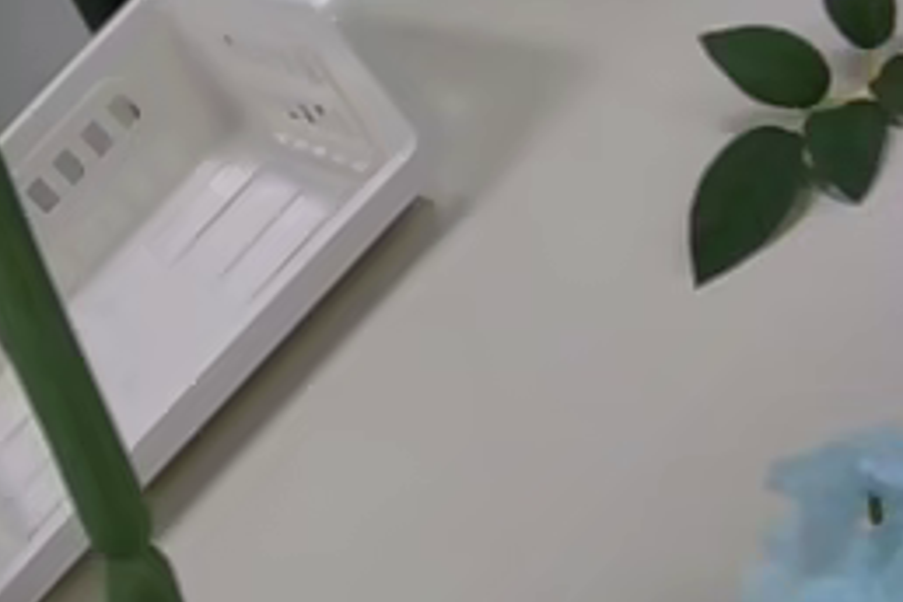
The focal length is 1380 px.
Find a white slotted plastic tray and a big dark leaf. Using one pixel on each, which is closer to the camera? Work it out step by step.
White slotted plastic tray: at (208, 166), depth ≈ 88.2 cm
Big dark leaf: at (750, 187), depth ≈ 55.7 cm
Depths: 55.7 < 88.2
Answer: big dark leaf
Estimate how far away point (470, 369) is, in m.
0.613
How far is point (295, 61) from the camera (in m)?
0.748
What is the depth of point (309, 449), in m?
0.652
